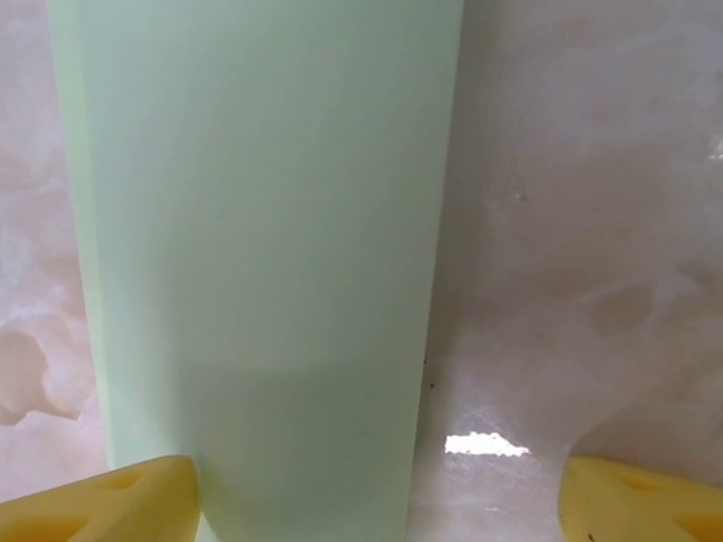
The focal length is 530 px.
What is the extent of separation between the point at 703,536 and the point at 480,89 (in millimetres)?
71

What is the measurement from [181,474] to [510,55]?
85mm

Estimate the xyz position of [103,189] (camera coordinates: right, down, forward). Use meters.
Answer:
(-0.055, -0.017, 0.112)

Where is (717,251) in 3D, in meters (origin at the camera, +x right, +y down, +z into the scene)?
(0.051, -0.003, 0.073)

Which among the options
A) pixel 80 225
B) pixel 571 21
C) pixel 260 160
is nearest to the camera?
pixel 571 21

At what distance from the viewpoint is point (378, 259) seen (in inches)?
3.73

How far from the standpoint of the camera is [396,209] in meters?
0.091

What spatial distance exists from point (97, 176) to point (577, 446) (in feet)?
0.355

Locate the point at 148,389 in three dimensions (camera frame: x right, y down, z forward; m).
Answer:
(-0.049, 0.027, 0.120)

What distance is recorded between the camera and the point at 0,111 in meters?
0.118

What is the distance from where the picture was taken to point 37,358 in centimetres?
13.5

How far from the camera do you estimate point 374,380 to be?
0.330ft

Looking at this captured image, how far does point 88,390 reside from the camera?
0.131m

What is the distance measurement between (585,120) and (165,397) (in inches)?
3.97

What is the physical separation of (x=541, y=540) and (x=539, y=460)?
0.017 meters

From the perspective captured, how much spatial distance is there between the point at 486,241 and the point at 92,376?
0.102 m

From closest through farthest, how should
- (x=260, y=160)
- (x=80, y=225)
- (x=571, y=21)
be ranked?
(x=571, y=21), (x=260, y=160), (x=80, y=225)

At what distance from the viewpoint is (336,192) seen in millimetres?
94

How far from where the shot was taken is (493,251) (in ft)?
0.280

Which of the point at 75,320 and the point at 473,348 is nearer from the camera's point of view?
the point at 473,348

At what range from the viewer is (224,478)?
115 mm

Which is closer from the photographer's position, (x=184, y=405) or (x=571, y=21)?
(x=571, y=21)

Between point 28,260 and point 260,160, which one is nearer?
point 260,160
